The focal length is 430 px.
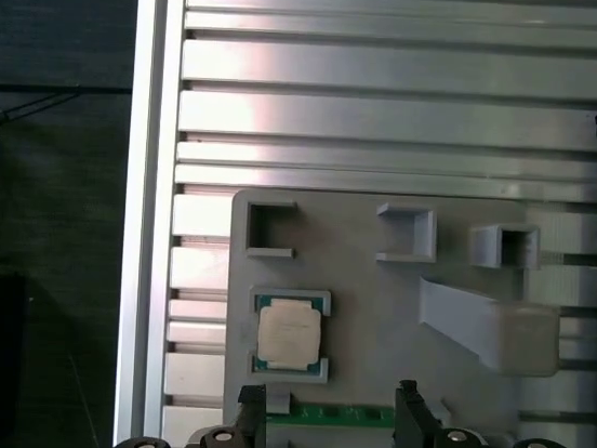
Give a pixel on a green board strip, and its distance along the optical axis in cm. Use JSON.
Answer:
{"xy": [334, 412], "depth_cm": 29.9}

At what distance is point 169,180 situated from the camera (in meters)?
0.328

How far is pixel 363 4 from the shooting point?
0.333 m

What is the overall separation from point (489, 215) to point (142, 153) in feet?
0.871

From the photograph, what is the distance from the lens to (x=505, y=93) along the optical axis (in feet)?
1.072

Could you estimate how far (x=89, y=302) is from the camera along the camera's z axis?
118.7 centimetres

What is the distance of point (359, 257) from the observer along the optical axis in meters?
0.316

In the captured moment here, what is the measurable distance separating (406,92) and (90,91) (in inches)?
42.57

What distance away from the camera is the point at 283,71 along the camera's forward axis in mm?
331

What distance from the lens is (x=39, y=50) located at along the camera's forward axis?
1231mm

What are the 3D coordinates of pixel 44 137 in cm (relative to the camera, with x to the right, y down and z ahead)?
(-72.1, -24.4, 122.6)

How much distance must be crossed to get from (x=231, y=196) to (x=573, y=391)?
0.978ft

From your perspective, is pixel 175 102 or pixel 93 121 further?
pixel 93 121

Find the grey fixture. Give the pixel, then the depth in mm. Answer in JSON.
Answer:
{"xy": [394, 327], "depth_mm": 313}

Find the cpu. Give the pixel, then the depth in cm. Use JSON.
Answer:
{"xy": [288, 331], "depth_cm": 29.8}

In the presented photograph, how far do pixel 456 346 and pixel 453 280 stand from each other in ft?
0.159

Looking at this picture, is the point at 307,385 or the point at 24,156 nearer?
the point at 307,385

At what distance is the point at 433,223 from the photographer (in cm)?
27.8

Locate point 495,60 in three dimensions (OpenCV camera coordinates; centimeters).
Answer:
(15.2, -12.6, 32.8)

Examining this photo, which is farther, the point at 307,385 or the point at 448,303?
the point at 307,385
